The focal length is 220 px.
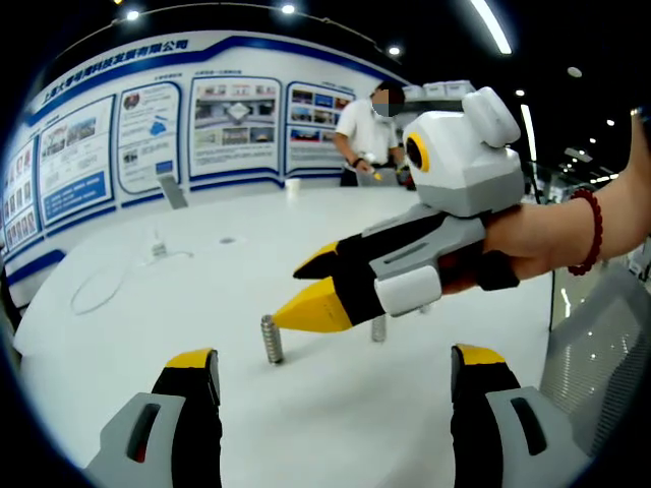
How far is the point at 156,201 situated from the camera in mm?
1528

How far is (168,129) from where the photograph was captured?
1.33 meters

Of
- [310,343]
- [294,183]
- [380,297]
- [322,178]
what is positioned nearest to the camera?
[380,297]

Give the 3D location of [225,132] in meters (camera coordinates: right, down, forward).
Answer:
(-1.030, -1.137, 1.699)

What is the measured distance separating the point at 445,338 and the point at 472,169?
0.671ft

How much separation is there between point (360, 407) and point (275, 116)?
2428 mm

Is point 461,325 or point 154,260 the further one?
point 154,260

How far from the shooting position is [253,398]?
5.78 inches

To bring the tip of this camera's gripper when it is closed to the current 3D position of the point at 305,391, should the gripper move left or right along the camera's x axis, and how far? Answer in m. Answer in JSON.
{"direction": "left", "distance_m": 0.026}

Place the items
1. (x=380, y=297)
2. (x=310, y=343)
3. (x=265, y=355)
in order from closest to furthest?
(x=380, y=297)
(x=265, y=355)
(x=310, y=343)

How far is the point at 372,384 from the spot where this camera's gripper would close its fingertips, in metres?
0.09

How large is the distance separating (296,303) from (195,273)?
31.1 centimetres

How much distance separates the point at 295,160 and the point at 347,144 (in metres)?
1.05

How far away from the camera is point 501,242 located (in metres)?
0.10

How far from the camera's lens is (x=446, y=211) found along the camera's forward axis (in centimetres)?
13.3

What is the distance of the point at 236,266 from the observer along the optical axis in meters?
0.36

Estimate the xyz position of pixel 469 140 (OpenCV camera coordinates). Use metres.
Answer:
(0.076, -0.060, 0.090)

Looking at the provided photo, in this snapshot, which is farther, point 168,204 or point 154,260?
point 168,204

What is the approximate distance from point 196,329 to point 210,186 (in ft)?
6.72

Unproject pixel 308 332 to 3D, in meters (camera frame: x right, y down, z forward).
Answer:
(-0.025, 0.095, 0.231)

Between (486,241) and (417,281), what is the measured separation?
5.6 centimetres

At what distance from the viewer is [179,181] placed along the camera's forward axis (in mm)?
1612

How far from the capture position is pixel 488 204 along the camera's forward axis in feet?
0.31

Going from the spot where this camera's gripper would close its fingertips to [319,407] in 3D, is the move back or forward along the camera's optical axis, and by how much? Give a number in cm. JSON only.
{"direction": "forward", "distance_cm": 3.0}

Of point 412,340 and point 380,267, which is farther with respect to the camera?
point 412,340

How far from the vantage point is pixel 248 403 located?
0.464 feet

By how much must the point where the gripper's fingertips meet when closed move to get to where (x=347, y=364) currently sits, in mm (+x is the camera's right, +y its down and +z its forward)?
(13, 55, 75)
